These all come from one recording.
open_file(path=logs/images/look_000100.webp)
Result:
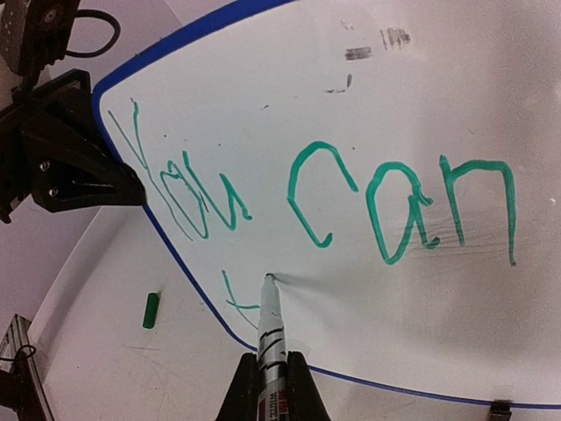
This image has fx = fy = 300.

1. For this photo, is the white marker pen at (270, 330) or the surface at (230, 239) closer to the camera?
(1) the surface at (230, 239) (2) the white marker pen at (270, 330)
2
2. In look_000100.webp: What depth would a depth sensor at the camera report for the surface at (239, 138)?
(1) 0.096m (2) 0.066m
1
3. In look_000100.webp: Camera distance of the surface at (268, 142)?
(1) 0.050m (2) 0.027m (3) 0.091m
3
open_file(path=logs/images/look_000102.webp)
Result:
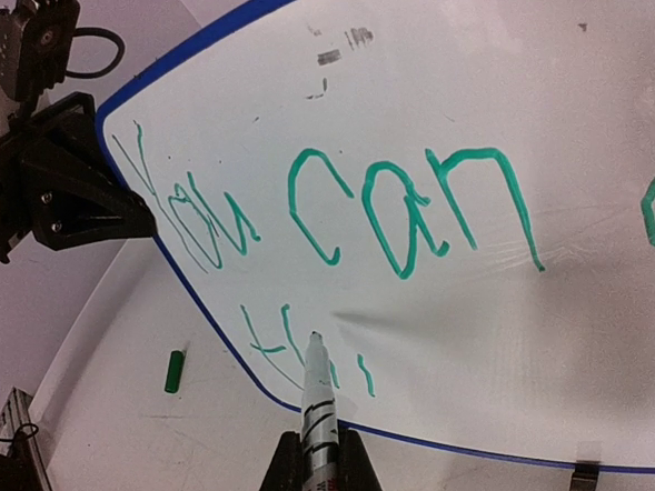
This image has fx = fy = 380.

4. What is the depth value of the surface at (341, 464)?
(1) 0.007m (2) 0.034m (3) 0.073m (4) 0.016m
3
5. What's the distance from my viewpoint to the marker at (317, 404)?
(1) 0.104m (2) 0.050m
1
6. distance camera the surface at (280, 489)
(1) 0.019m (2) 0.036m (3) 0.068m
3
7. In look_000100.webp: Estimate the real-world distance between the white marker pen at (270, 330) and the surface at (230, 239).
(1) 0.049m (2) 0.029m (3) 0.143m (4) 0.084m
1
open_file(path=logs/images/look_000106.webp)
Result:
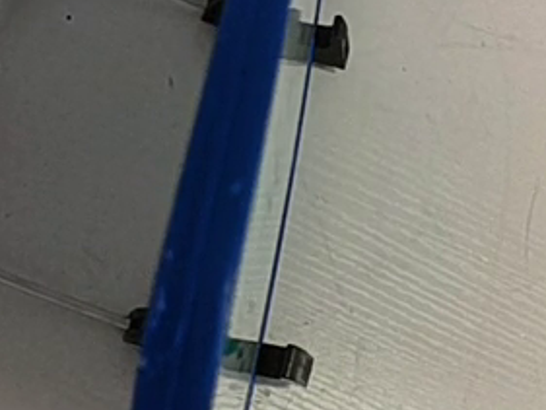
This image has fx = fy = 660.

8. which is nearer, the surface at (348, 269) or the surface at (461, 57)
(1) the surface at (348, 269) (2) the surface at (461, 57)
1
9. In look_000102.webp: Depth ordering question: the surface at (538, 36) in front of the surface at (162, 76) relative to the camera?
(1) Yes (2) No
1
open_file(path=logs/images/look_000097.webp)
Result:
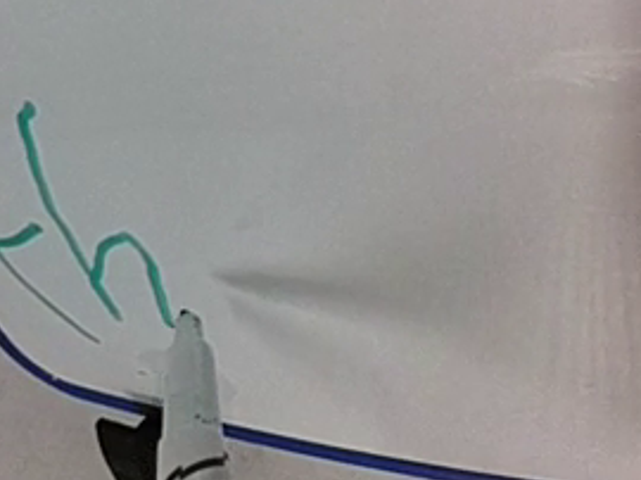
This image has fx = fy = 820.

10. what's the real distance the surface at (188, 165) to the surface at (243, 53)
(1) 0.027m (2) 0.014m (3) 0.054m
1
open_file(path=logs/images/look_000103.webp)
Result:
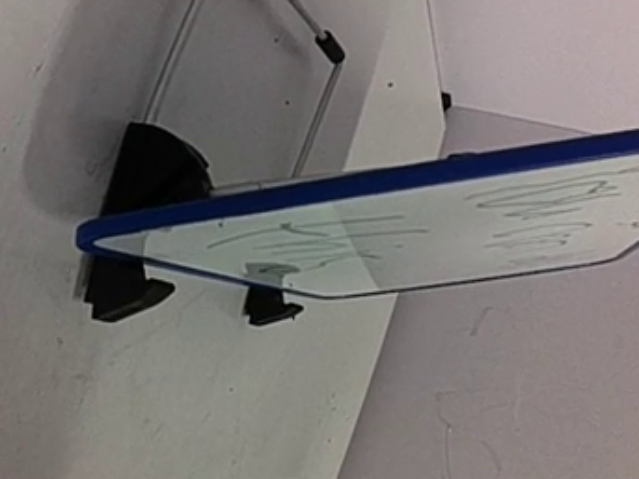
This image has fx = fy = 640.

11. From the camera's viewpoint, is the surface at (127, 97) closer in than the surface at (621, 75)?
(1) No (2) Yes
2
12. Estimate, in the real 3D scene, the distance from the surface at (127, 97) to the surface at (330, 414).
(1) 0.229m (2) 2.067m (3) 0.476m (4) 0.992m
3
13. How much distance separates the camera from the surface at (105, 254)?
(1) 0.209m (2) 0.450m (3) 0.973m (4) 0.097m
1
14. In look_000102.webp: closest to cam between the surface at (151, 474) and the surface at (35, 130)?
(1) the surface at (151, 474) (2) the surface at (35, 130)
2
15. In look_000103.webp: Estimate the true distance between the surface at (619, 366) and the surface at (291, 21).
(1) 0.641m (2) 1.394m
1
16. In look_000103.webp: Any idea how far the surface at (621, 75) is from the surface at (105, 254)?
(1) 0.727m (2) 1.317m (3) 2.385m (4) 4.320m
1
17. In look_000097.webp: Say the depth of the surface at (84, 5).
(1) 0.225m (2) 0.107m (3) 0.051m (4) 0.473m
2
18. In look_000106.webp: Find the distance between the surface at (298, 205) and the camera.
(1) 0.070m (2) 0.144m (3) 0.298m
3
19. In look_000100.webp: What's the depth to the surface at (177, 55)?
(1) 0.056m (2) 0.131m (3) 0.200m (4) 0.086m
4
